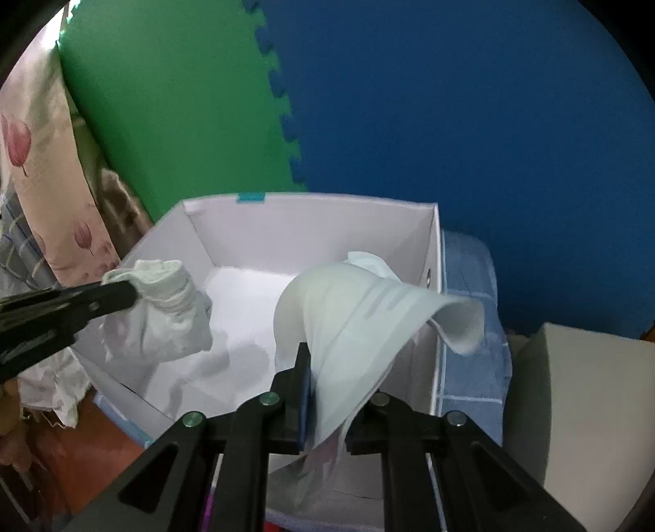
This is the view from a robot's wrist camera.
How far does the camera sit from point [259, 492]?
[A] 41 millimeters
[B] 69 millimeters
[A] 41 millimeters
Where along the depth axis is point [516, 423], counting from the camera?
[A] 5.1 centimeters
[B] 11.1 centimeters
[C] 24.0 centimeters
[C] 24.0 centimeters
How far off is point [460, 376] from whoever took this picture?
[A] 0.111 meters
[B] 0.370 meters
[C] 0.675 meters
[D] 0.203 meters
[D] 0.203 meters
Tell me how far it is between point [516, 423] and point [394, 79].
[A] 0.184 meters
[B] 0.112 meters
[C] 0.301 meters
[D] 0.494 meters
[D] 0.494 meters
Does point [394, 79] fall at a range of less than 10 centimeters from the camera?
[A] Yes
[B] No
[B] No
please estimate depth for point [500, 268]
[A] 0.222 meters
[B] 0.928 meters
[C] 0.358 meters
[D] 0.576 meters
[C] 0.358 meters
